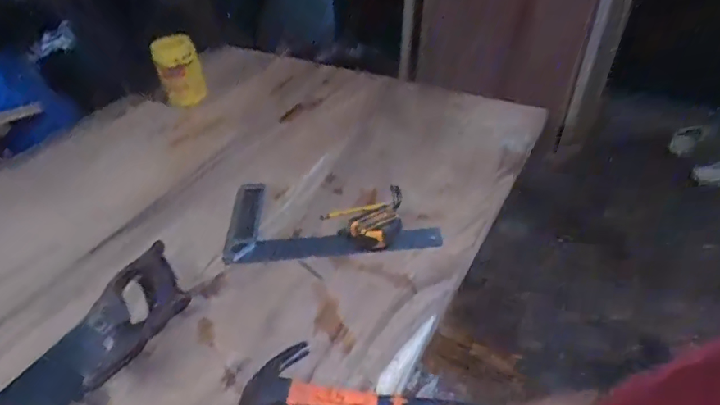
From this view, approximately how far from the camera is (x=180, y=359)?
25.00 inches

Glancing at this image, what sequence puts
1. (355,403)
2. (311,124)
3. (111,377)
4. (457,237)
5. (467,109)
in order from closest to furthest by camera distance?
(355,403) → (111,377) → (457,237) → (467,109) → (311,124)

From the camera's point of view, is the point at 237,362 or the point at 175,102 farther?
the point at 175,102

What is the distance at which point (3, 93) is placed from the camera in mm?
1864

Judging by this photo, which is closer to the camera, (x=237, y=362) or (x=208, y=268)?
(x=237, y=362)

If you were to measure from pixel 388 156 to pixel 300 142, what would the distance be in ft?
0.825

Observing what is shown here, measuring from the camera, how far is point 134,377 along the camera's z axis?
61.9cm

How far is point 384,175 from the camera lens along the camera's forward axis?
1.276m

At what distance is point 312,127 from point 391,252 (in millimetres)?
650

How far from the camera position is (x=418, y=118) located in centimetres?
112.9

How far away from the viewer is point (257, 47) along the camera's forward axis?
1266mm

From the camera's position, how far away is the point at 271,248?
76.1cm

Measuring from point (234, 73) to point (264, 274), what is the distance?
2.393ft

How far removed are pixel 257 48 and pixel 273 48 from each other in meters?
0.055

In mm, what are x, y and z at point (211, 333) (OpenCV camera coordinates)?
(-210, 185, 657)

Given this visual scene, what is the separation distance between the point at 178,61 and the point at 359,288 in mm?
719

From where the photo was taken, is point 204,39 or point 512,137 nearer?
point 512,137

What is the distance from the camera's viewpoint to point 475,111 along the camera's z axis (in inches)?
42.26

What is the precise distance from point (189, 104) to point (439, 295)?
0.819 metres

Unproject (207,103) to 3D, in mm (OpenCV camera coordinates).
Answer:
(-407, -263, 1233)

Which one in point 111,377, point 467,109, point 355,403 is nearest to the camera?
point 355,403

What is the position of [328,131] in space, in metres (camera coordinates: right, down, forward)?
(-0.086, -0.194, 1.270)

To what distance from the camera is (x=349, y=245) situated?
2.447ft
